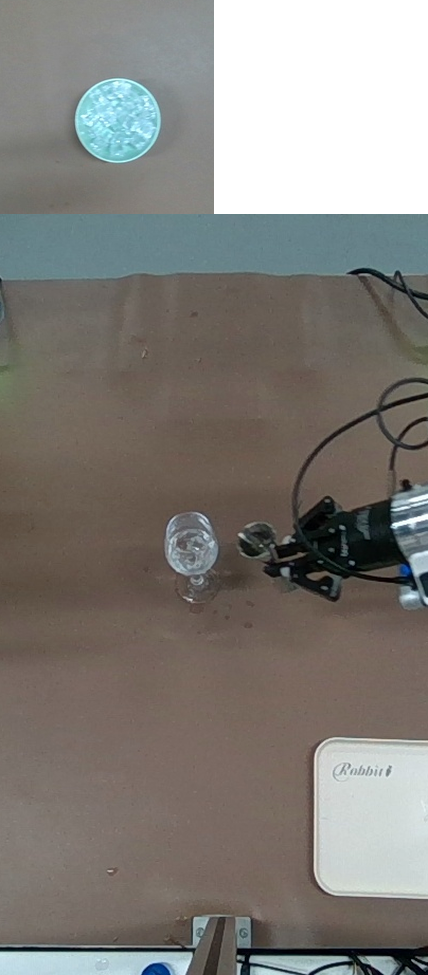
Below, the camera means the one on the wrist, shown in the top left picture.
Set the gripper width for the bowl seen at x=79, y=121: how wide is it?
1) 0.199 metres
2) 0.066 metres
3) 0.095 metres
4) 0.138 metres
4
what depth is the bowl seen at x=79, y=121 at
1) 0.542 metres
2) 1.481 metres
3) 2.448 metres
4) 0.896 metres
1
